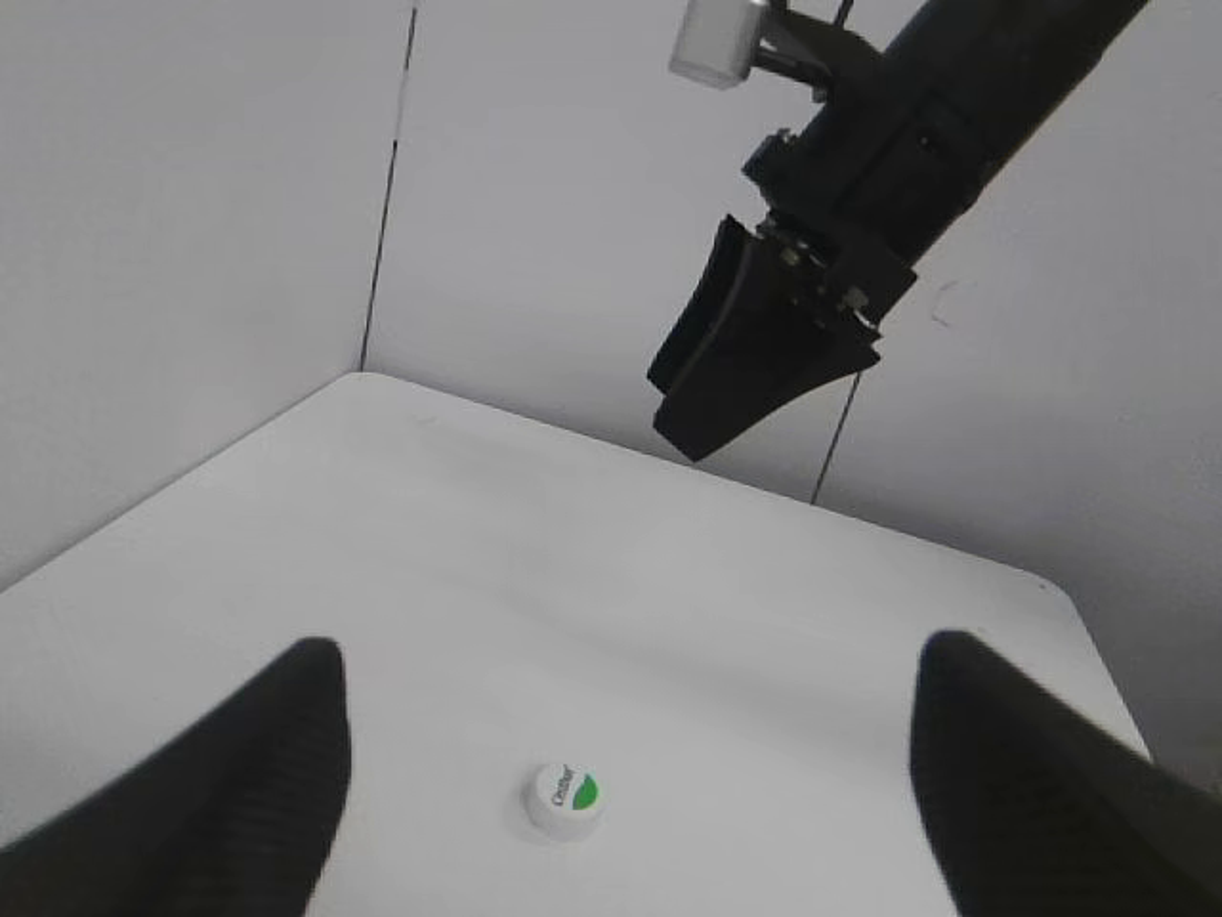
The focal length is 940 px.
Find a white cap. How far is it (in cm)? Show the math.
Position in the image: (562, 793)
Edges: (526, 801), (602, 801)
Size in the image = 602 - 526 = 76 px
Actual size ≈ 3.1 cm
Distance from the camera = focal length * actual size / size in the image = 940 * 3.1 / 76 = 38.3 cm
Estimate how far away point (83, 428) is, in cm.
46.9
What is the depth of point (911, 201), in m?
0.291
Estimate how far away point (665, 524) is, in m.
0.643
